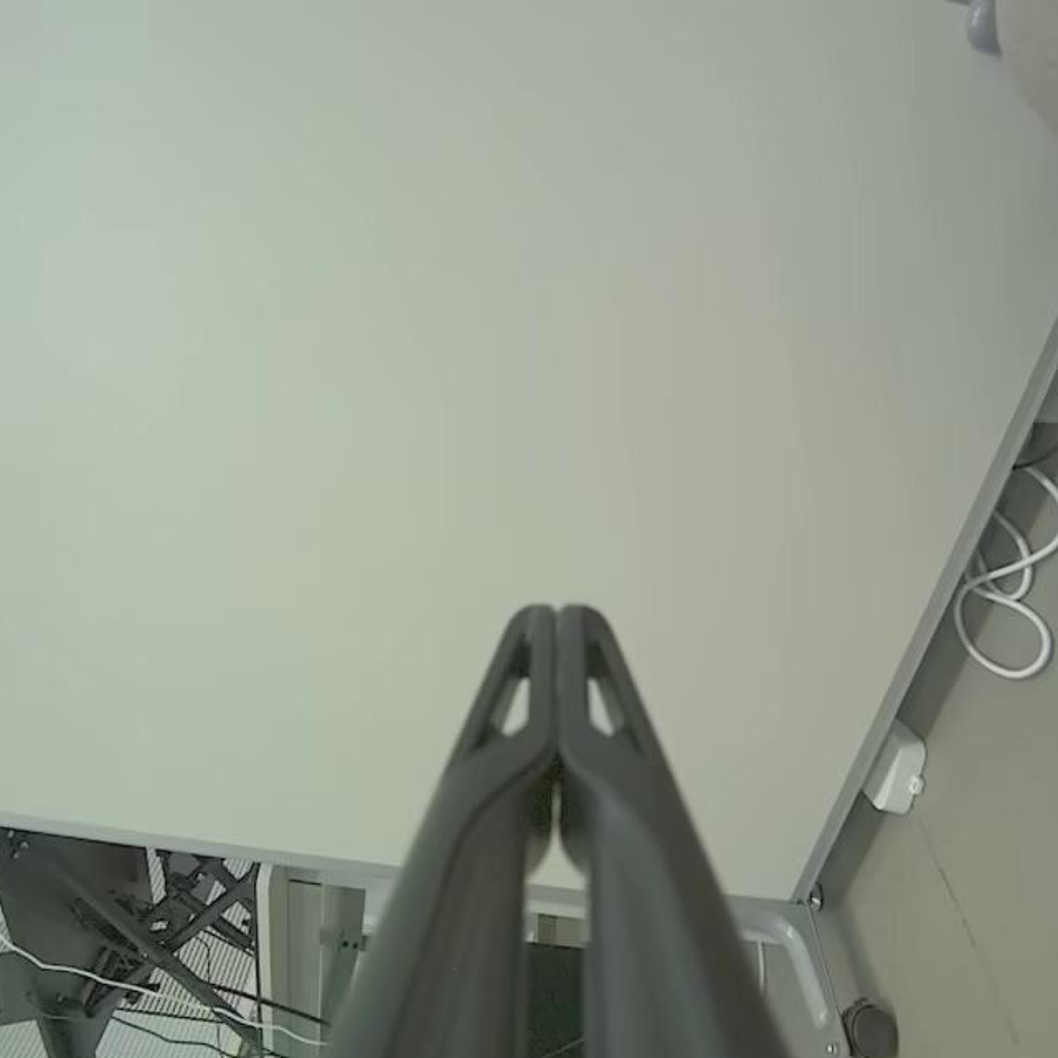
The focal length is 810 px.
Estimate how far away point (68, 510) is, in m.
0.74
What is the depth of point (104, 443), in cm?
70.8
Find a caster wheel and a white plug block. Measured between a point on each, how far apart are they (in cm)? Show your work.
Caster wheel: at (869, 1020), depth ≈ 88.1 cm
White plug block: at (897, 769), depth ≈ 91.7 cm
Offset across the image ≈ 27.6 cm
Depth offset = 91.7 - 88.1 = 3.6 cm
Distance = sqrt(offset across the image^2 + depth offset^2) = sqrt(27.6^2 + 3.6^2) = 27.8 cm
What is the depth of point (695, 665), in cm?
84.0
